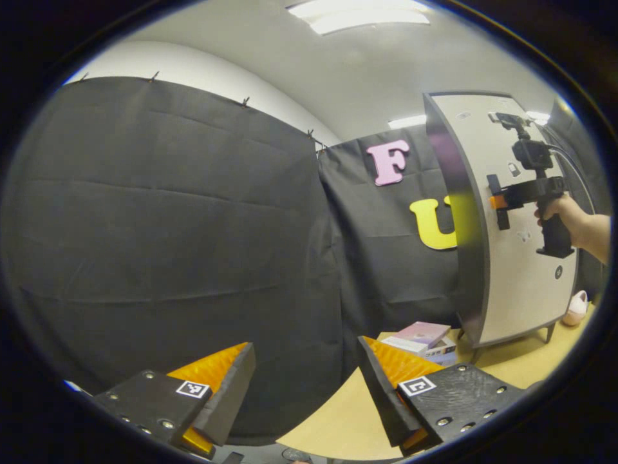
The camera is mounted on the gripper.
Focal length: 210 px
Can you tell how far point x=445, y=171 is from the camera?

It's about 22.3 in away.

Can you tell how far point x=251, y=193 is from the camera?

It's about 30.3 in away.

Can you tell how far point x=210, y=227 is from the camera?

It's about 23.7 in away.

